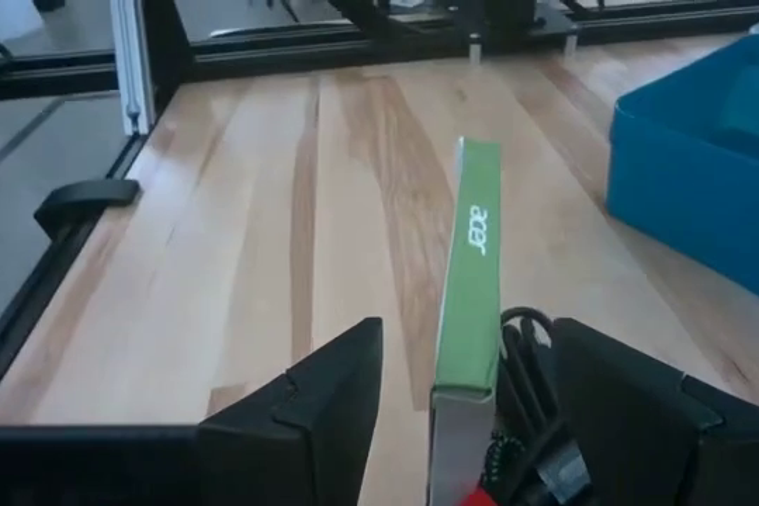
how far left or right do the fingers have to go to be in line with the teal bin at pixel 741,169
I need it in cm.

right 13.2

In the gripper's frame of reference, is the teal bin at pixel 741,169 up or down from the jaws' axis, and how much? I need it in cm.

up 2.1

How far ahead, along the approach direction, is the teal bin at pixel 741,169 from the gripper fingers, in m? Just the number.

0.111

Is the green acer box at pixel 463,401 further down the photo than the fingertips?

yes

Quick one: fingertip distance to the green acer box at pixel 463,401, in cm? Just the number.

1.6

